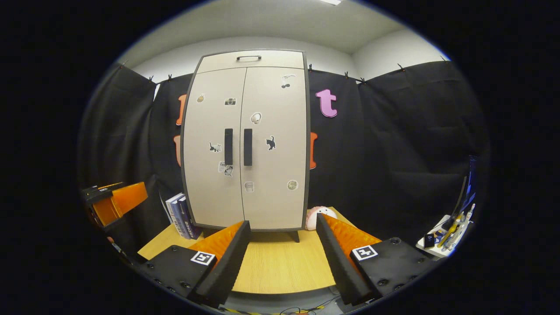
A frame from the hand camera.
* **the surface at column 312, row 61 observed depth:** 115.7 centimeters
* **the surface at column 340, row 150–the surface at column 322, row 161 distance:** 18.7 centimeters
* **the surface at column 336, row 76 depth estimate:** 99.6 centimeters
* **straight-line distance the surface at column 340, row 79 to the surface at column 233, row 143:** 117.2 centimeters
